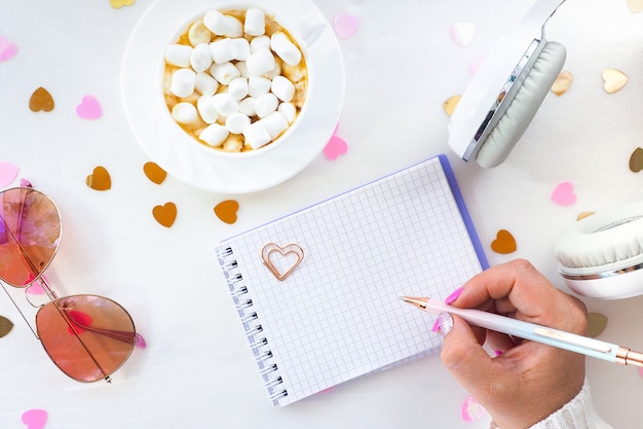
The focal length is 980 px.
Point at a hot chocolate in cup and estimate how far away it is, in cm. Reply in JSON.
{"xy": [238, 80], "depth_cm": 56.8}
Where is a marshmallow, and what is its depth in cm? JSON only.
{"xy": [223, 24], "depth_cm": 55.4}
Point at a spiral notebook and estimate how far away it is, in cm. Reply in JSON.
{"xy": [350, 279], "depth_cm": 59.1}
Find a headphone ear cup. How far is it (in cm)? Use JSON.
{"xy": [523, 106], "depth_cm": 52.6}
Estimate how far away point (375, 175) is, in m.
0.59
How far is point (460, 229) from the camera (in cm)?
58.6
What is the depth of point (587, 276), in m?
0.54
